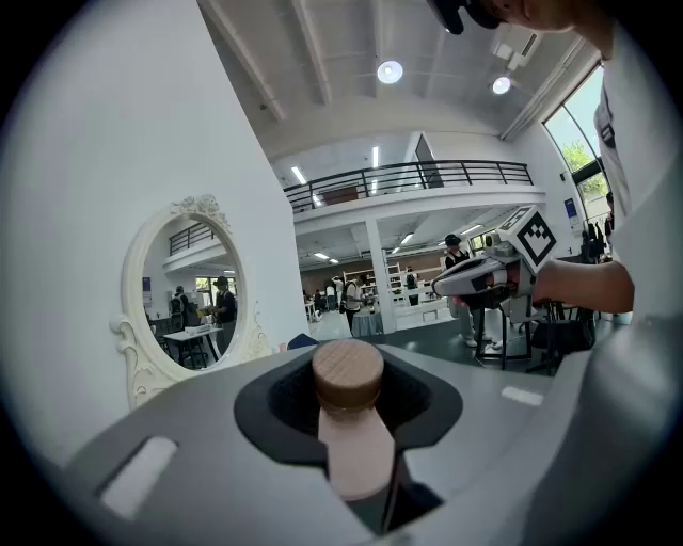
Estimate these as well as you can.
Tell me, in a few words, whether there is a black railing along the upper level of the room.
Yes, there is.

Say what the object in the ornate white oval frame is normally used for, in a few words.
Looking at your reflection

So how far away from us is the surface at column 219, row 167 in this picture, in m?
0.56

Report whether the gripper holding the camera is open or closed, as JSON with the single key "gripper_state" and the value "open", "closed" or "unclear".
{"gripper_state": "unclear"}

